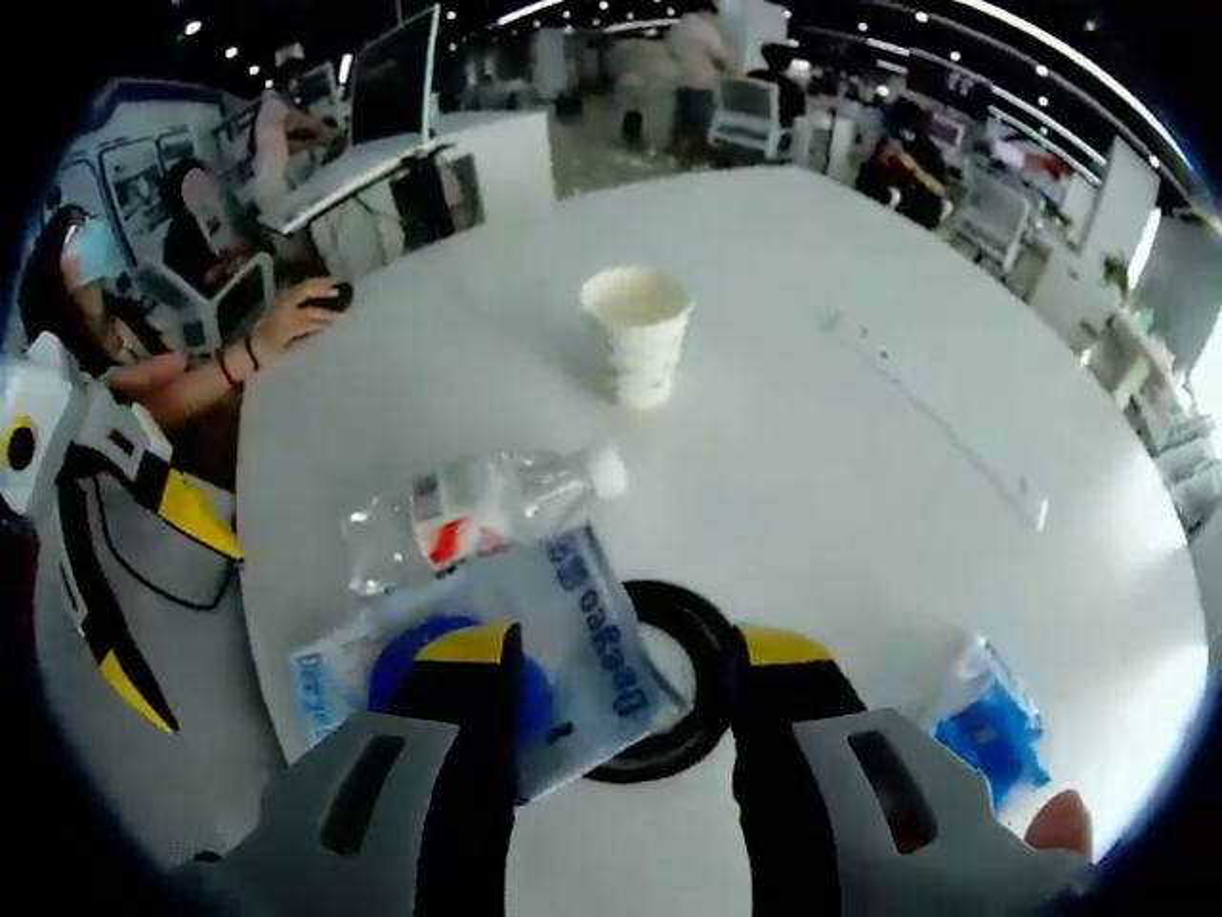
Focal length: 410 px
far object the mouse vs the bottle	The mouse
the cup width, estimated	0.053 metres
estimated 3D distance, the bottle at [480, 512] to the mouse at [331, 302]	0.402 metres
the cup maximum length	0.095 metres
